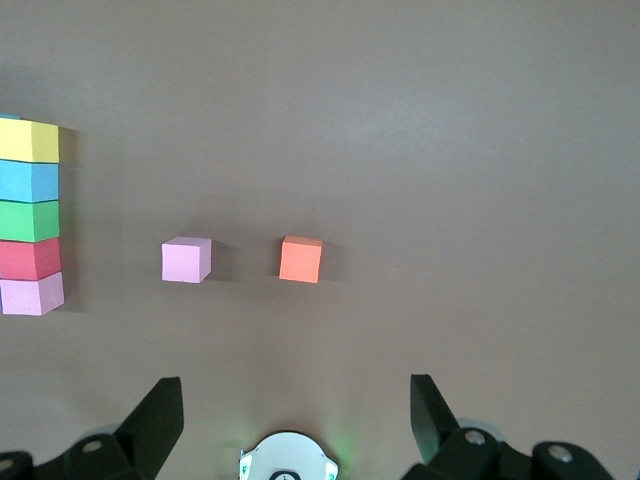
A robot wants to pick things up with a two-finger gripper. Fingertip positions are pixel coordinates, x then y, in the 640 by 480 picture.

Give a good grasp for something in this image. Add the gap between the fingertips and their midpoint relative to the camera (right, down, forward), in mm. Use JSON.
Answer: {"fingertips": [[277, 255], [325, 261]], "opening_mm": 81, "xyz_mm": [-34, 27, 639]}

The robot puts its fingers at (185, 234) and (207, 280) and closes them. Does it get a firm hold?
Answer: Yes

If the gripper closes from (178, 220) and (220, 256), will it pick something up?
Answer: No

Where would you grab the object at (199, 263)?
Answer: [[172, 234], [212, 271]]

